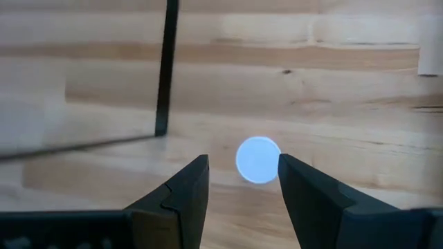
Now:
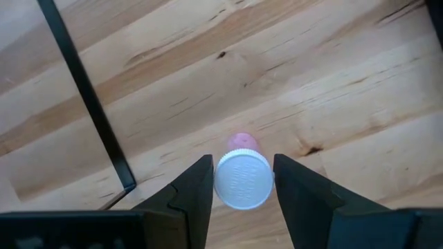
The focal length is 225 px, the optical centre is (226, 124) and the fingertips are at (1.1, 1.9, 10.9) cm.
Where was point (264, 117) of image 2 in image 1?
[293, 134]
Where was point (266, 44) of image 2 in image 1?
[322, 81]
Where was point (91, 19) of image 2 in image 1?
out of view
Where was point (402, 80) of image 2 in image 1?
[411, 159]
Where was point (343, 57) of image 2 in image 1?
[375, 120]
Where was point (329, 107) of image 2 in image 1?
[346, 151]
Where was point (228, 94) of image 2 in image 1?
[276, 103]
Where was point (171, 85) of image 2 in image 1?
[237, 74]
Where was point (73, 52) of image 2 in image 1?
[175, 9]
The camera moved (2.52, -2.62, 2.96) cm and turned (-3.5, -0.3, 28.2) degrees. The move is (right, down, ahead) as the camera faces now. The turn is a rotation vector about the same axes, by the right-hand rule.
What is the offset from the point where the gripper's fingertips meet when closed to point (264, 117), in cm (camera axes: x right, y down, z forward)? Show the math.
In image 1: (293, 134)
Lens distortion: small
Corrected for the turn = (293, 134) rotated by (3.5, 0.3, -28.2) degrees = (288, 88)
Parallax in y = 88 - 117 = -29 px
Pixels from centre = 88 - 124 = -36 px
Depth = (focal length * move down - pixels from centre * move ahead) / parallax = (225 * (-2.62) - (-36) * 2.96) / (-29) = (-589.5 - (-106.56)) / (-29) = -482.94 / (-29) = 16.7 cm
Right of the camera = (x - centre x) * depth / focal length = (264 - 226) * 16.7 / 225 = 2.8 cm
Down from the camera = (y - centre y) * depth / focal length = (117 - 124) * 16.7 / 225 = -0.5 cm
Offset = (right, down, depth) - fingertips = (2.8, -0.5, 16.7) - (1.1, 1.9, 10.9) = (1.7, -2.4, 5.8) cm
Between the fingers? no
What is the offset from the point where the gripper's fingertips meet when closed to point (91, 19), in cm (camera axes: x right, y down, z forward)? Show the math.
In image 1: out of view, so can't triangulate
Estimated depth ~ 16.8 cm
Right of the camera ~ -10.2 cm
Down from the camera ~ -8.0 cm
Offset = (right, down, depth) - fingertips = (-10.2, -8.0, 16.8) - (1.1, 1.9, 10.9) = (-11.3, -9.9, 5.9) cm
Between the fingers? no
